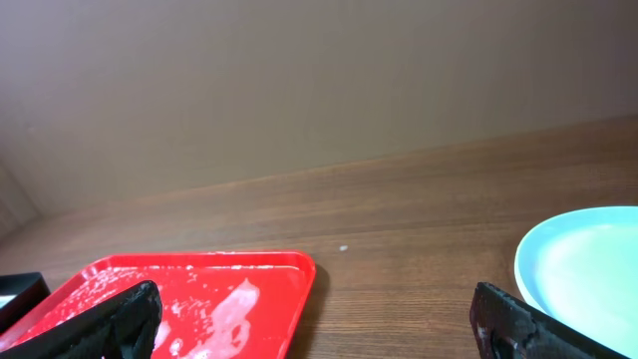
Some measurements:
Robot, how far are your fingertips from the plates at column 588, row 269 in centimetres? -> About 30.7 centimeters from the plates at column 588, row 269.
What's the lateral misalignment of the red tray at column 200, row 284 relative to the jaws in centimetres? -> Probably 14.9 centimeters left.
Quick check: fingertips to the red tray at column 200, row 284, along the approach axis, how far in centimetres? -> Something like 24.5 centimeters.
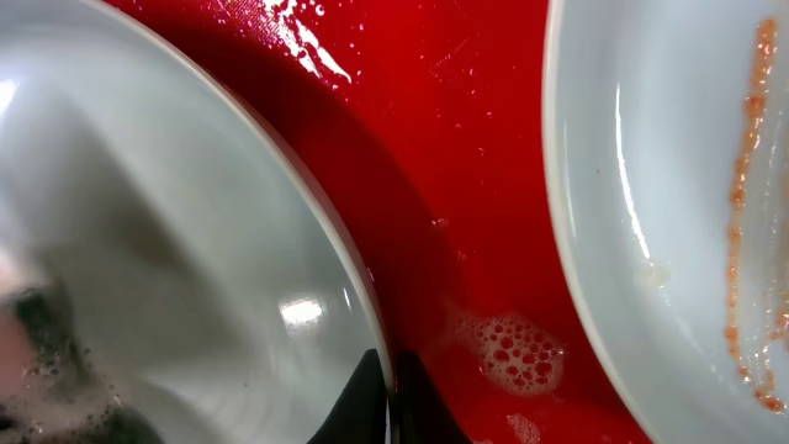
Robot, how far are your fingertips from the wet tray at column 469, row 160 in centimetres? -> About 5.2 centimeters from the wet tray at column 469, row 160.
